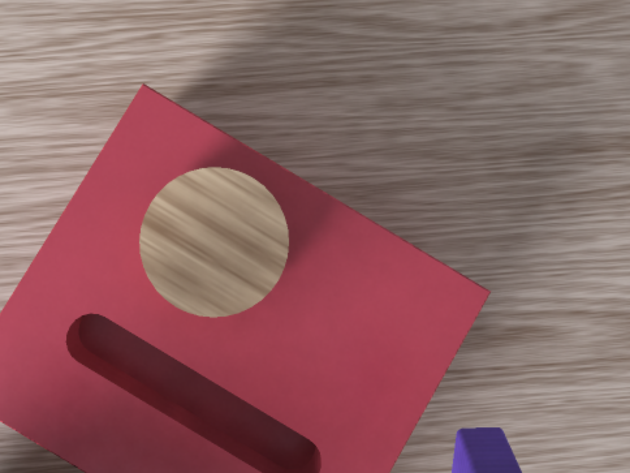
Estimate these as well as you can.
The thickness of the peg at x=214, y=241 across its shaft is 3.7 centimeters.
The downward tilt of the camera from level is 83°.
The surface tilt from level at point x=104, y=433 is 0°.
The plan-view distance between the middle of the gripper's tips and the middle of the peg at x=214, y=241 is 4.4 centimeters.
